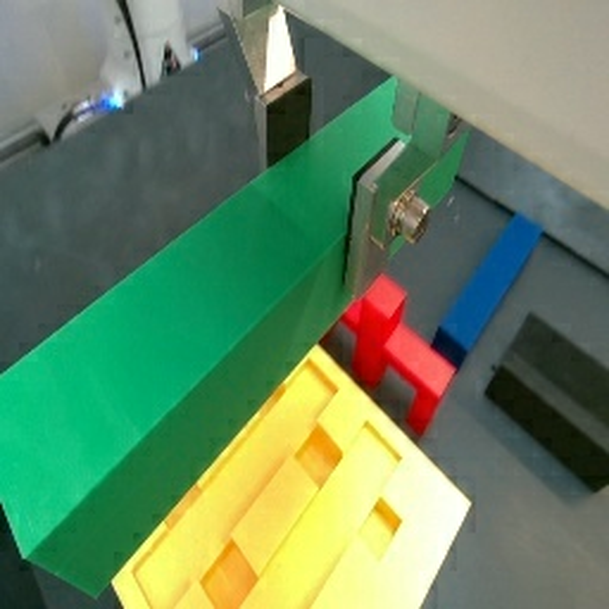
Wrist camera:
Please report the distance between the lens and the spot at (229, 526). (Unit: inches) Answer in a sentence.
I'd say 12.1 inches.
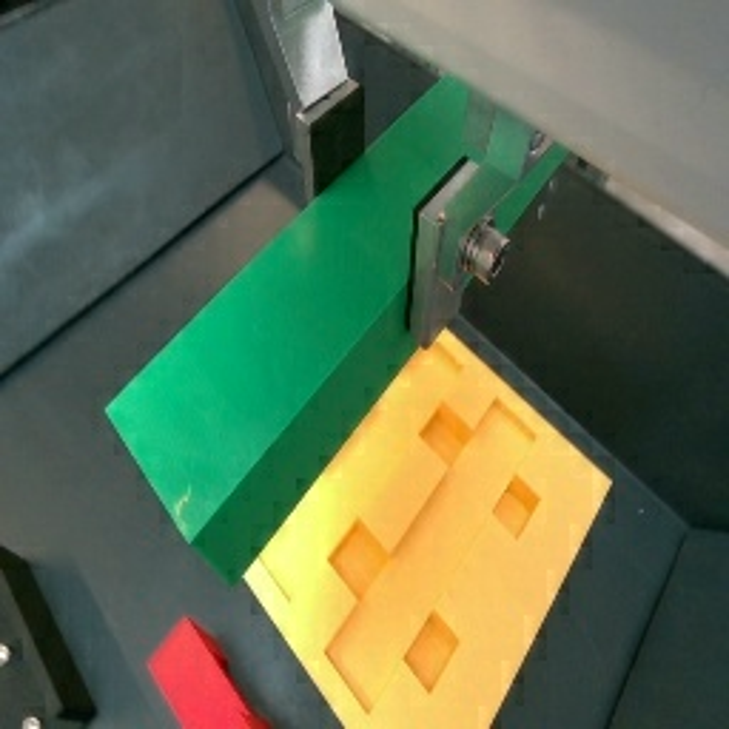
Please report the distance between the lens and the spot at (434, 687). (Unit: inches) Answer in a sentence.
I'd say 11.8 inches.
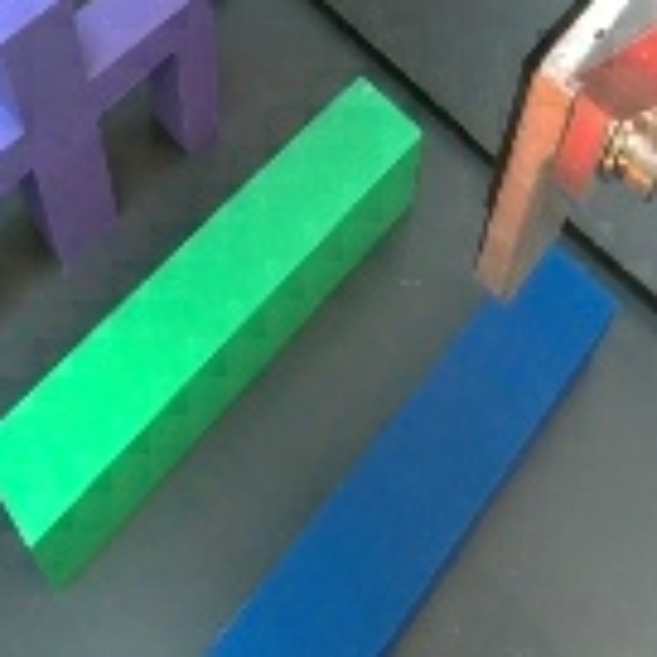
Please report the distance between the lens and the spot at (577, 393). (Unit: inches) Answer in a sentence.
I'd say 12.7 inches.
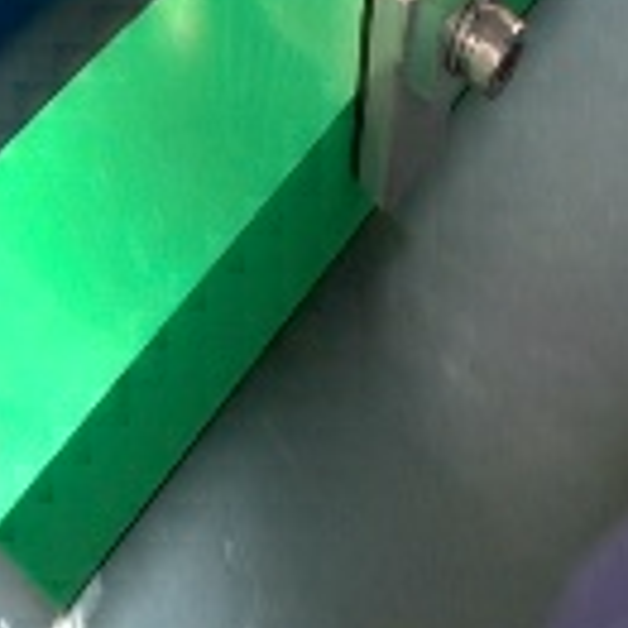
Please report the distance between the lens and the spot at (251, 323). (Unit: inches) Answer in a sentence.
I'd say 5.5 inches.
